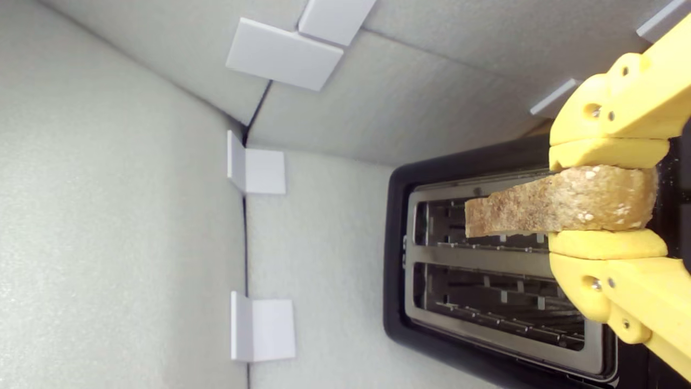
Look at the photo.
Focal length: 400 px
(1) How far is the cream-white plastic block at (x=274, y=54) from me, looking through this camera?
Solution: 49.8 centimeters.
